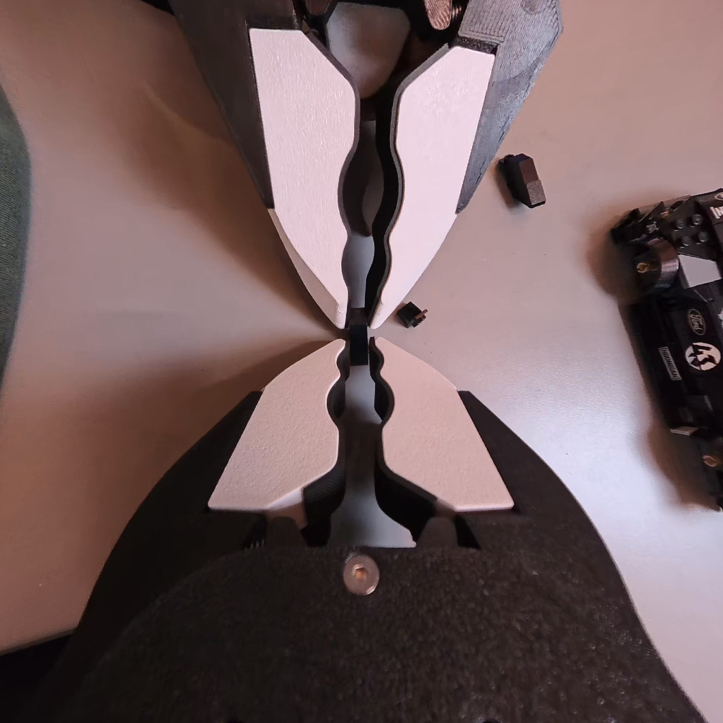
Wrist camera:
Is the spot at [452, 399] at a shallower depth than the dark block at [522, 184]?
yes
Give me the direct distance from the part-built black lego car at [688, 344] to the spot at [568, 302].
5.3cm
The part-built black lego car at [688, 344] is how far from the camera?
14.1cm
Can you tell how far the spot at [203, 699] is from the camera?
3.8cm
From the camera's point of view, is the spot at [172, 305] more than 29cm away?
no
